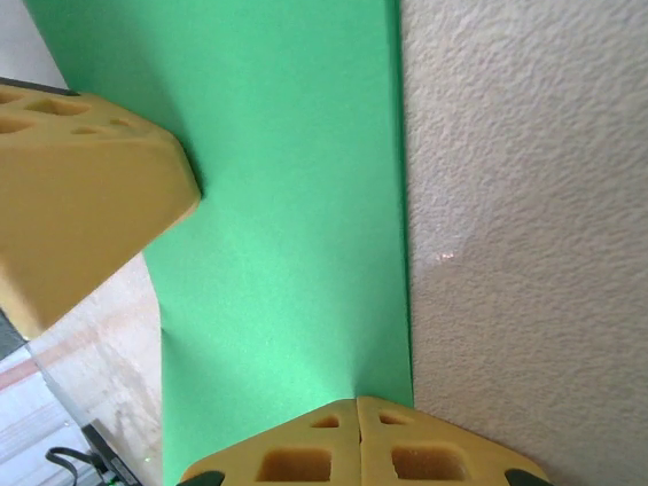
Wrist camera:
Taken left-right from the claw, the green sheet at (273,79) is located 0.013 m left.
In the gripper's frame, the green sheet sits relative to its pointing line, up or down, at 0.066 m up.
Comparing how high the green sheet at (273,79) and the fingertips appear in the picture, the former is higher.
